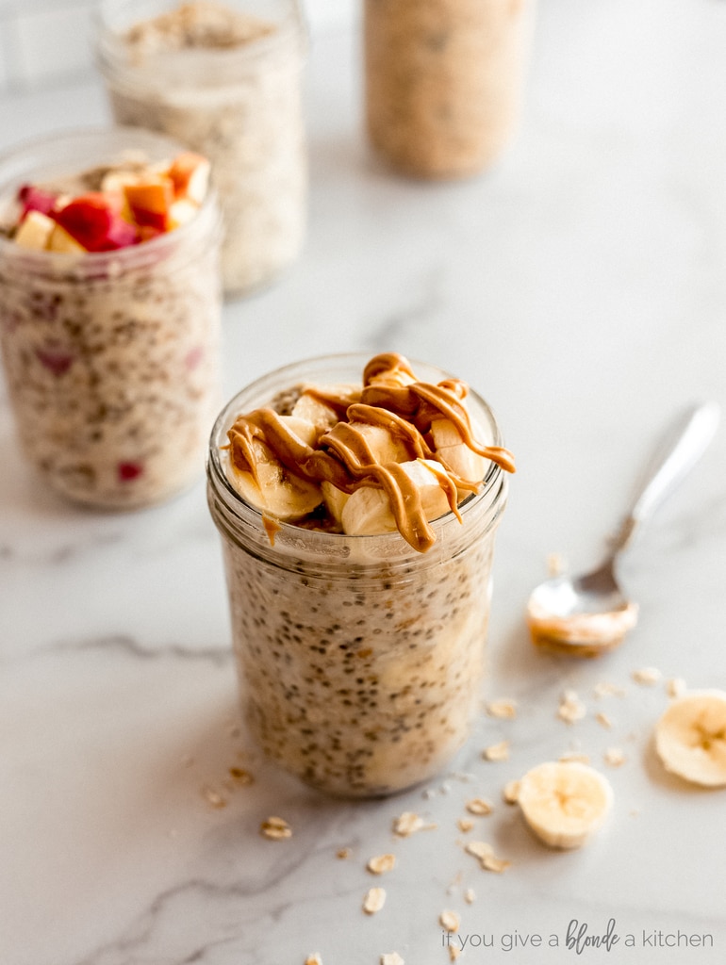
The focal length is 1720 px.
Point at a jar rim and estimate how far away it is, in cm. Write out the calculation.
Pixel: (325, 537)
Endpoints: (209, 445), (505, 491)
Span in the image = √((505 - 209)² + (491 - 445)²) = 300 px
Actual span ≈ 8.6 cm
Depth = focal length × actual span / span in the image = 1720 × 8.6 / 300 = 49.3 cm
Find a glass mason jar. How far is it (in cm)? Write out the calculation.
Pixel: (358, 621)
Endpoints: (312, 363), (386, 792)
Span in the image = √((386 - 312)² + (792 - 363)²) = 435 px
Actual span ≈ 12.8 cm
Depth = focal length × actual span / span in the image = 1720 × 12.8 / 435 = 50.6 cm
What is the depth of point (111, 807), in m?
0.544
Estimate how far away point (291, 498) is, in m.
0.490
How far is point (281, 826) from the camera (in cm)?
53.6
